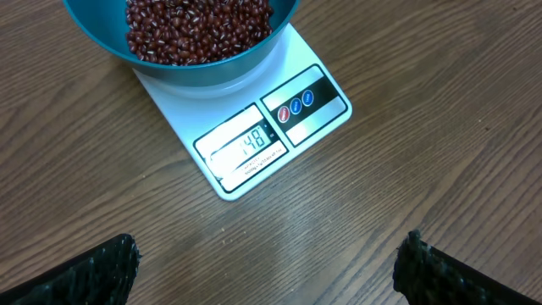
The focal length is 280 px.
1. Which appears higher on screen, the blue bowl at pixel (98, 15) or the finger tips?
The blue bowl at pixel (98, 15) is higher in the photo.
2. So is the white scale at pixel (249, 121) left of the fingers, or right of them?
Left.
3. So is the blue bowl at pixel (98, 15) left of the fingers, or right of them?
Left.
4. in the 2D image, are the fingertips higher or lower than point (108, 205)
In the 2D image, the fingertips appear lower than point (108, 205).
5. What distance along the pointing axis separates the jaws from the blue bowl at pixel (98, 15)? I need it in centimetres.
15.8 centimetres along the approach axis.
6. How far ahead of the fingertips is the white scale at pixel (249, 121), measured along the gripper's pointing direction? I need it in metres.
0.166 metres from the fingertips.
